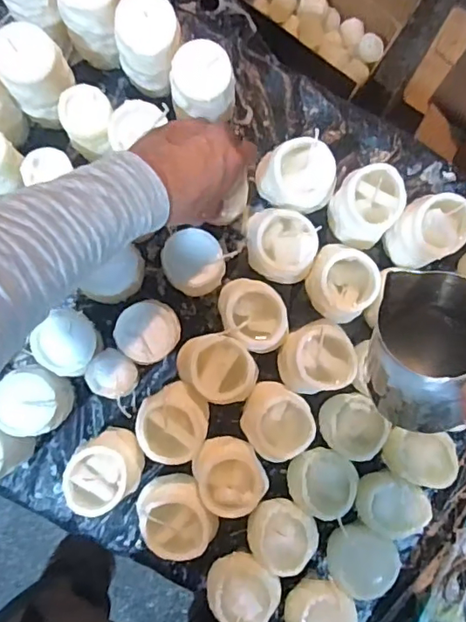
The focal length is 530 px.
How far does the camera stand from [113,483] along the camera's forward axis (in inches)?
20.14

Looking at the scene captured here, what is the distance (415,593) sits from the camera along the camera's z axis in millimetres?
609

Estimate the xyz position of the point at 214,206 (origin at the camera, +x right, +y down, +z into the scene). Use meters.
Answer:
(-0.015, -0.090, 0.469)

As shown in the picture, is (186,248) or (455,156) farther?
(455,156)

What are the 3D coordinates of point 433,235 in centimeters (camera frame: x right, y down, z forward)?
(20.1, -7.5, 52.3)

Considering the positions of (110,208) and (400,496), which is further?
(400,496)

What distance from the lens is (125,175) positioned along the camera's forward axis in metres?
0.40

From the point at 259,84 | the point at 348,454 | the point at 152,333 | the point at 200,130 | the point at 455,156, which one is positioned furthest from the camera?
the point at 455,156

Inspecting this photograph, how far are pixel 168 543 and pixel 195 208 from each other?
0.32 meters

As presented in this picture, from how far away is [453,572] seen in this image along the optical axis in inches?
23.26

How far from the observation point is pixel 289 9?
47.89 inches

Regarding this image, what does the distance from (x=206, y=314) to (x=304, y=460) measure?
20.2cm

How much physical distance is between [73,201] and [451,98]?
965mm

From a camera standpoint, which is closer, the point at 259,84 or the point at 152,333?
the point at 152,333

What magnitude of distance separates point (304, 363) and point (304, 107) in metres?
0.32

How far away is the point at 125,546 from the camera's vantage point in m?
0.60

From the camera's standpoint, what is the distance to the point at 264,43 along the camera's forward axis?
1.00 metres

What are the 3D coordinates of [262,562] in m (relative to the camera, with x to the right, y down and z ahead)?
(0.031, 0.262, 0.544)

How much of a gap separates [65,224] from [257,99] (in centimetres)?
36.6

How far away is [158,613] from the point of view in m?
1.24

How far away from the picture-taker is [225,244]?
0.63m

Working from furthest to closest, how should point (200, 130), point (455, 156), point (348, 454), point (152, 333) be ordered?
point (455, 156) > point (348, 454) > point (152, 333) > point (200, 130)

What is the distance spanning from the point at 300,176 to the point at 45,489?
442 millimetres
